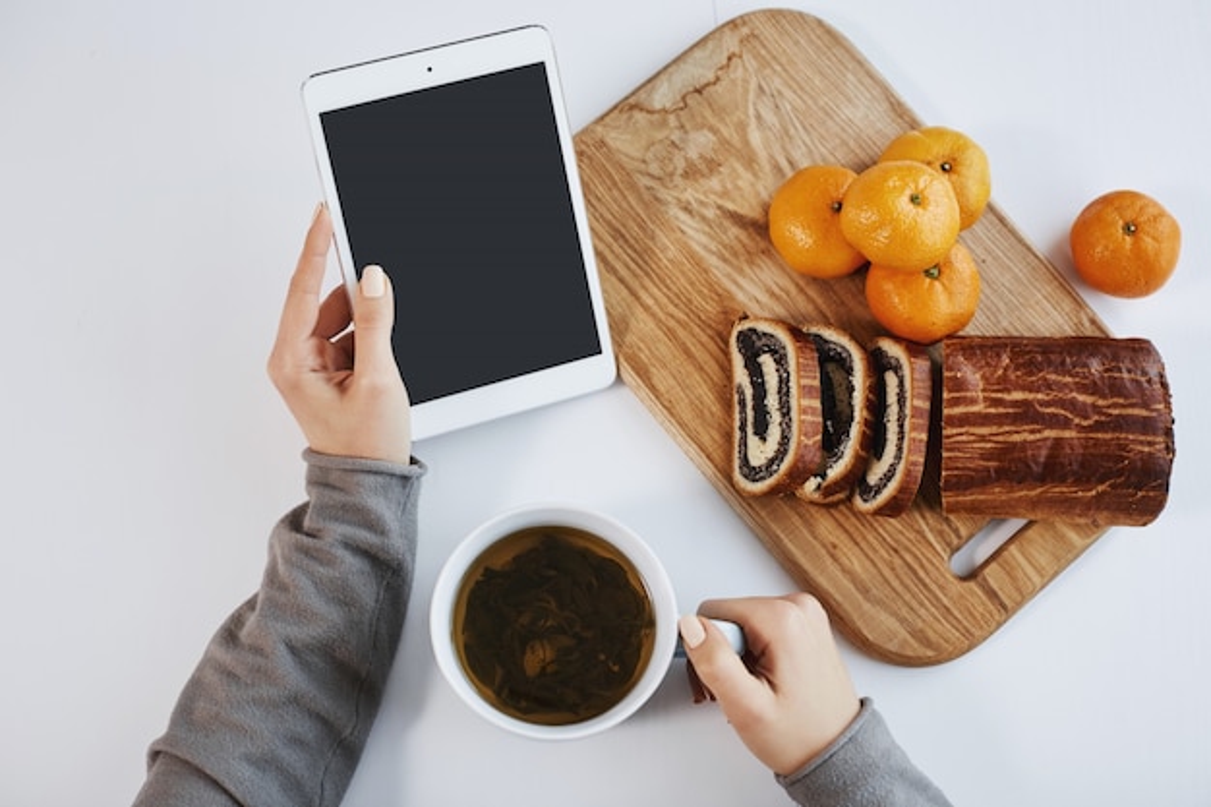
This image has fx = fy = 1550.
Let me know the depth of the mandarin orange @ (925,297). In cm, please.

85.5 cm.

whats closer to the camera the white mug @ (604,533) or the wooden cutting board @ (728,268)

The white mug.

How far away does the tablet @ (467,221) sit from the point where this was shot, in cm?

86.0 cm.

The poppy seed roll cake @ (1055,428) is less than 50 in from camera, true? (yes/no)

Yes.

